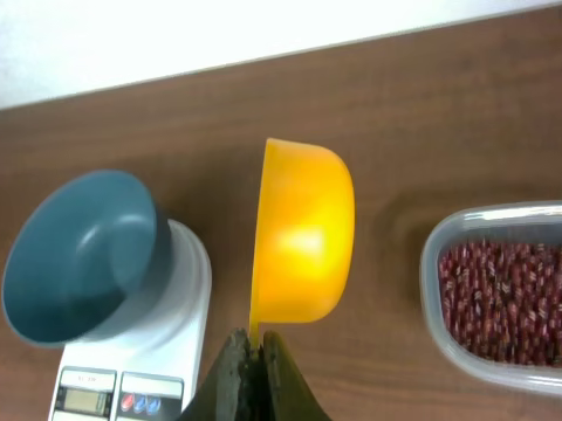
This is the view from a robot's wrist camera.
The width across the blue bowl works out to 0.17 meters.
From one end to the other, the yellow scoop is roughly 0.05 meters.
